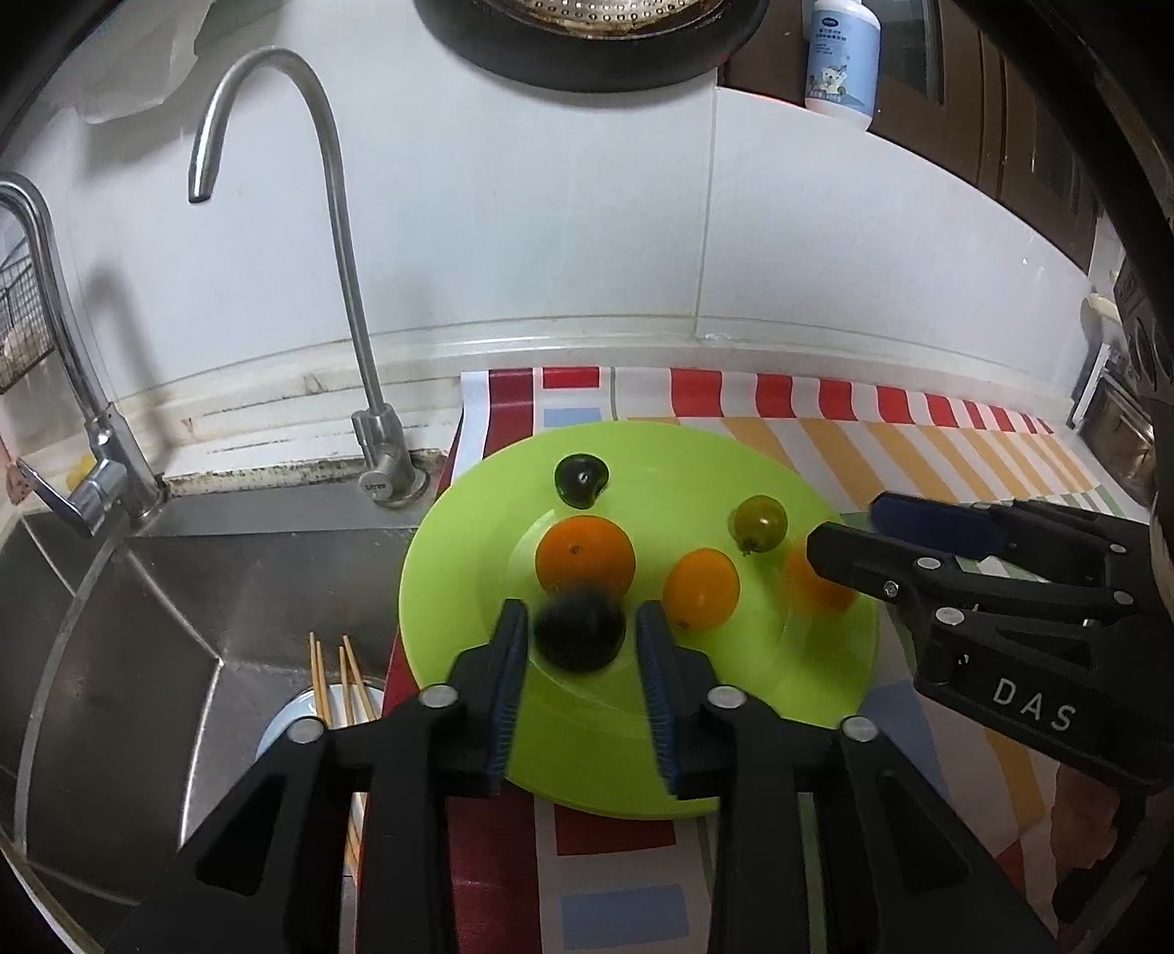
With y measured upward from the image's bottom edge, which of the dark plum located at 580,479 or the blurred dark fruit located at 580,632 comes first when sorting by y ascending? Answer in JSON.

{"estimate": "the blurred dark fruit"}

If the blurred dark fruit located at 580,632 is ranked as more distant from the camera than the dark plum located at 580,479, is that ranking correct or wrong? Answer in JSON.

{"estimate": "wrong"}

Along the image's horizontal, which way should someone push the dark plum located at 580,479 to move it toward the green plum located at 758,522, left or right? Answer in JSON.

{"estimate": "right"}

